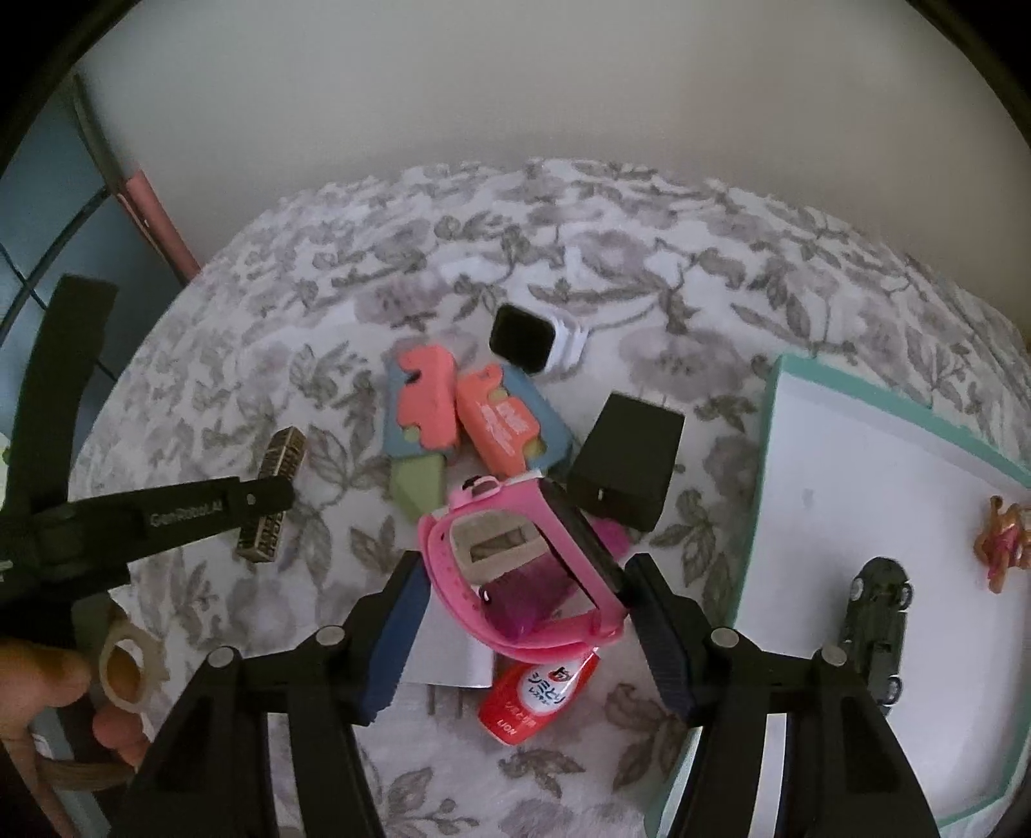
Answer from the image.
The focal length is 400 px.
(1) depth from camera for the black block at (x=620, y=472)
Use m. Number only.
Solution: 0.159
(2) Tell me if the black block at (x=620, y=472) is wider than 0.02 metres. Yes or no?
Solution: Yes.
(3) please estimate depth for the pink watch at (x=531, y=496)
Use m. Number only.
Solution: 0.107
